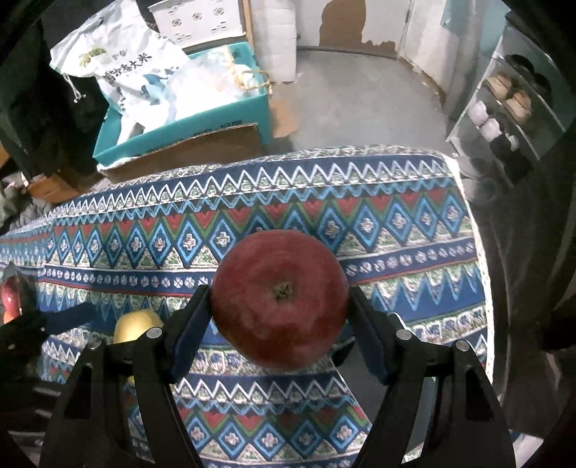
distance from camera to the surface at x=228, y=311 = 9 cm
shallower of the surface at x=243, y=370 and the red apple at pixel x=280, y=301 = the red apple at pixel x=280, y=301
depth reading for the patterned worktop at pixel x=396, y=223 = 21 cm
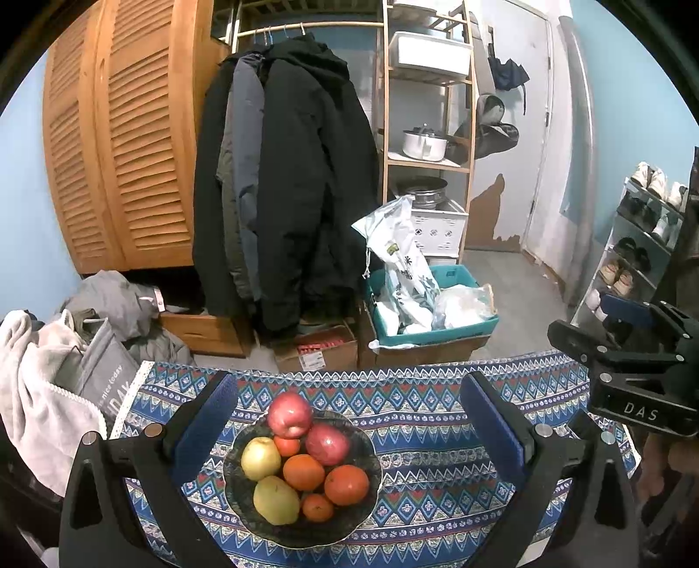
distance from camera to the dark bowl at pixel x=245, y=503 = 30 cm
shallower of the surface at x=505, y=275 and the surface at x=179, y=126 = the surface at x=179, y=126
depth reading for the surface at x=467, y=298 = 70 cm
